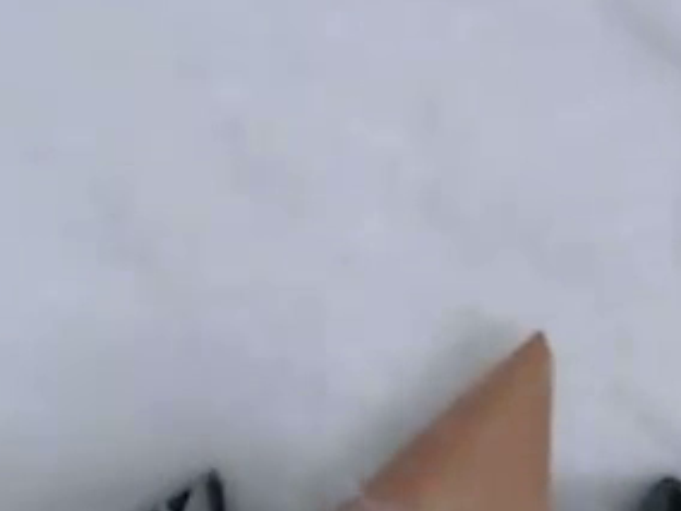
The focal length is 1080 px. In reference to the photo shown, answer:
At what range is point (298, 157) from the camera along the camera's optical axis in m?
0.101

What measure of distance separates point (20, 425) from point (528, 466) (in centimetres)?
5.4

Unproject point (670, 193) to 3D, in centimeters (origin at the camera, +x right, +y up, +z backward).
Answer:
(3.1, 0.6, -10.5)

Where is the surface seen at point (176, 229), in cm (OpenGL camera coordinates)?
(-1.6, 0.3, -10.3)

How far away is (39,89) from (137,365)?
0.096ft

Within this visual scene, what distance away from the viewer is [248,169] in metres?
0.101

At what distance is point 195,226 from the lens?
0.103 metres

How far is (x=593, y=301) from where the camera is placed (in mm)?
109

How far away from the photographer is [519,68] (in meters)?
0.099

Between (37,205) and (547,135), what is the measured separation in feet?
0.158

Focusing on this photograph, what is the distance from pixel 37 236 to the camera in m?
0.103

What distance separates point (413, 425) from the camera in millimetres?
114

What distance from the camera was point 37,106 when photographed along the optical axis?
98mm

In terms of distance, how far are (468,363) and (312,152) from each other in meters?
0.028

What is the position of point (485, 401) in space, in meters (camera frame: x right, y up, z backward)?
(0.015, -0.015, -0.112)

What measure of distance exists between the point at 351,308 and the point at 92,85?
3.3cm

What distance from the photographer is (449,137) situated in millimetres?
101
